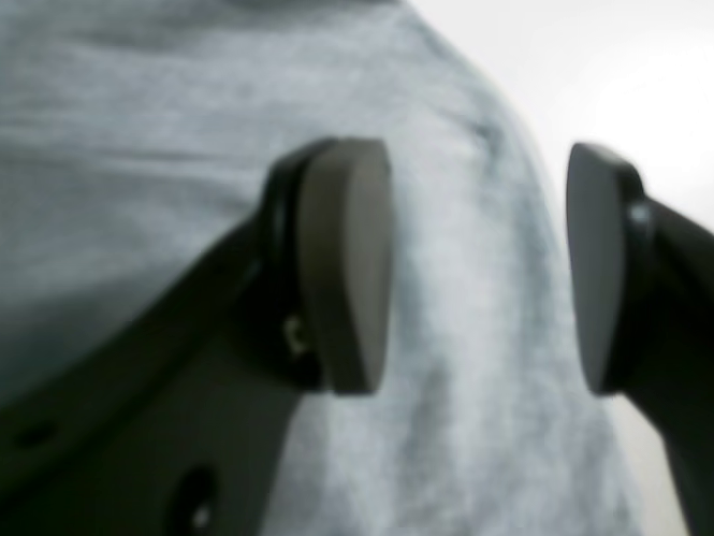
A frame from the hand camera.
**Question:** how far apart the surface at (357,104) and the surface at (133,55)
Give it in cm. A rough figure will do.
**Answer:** Roughly 7 centimeters.

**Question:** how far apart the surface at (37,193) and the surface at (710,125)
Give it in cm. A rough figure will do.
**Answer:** Roughly 23 centimeters.

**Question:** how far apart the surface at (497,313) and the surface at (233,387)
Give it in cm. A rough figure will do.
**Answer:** Roughly 13 centimeters.

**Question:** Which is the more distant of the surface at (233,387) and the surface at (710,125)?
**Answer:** The surface at (710,125) is further.

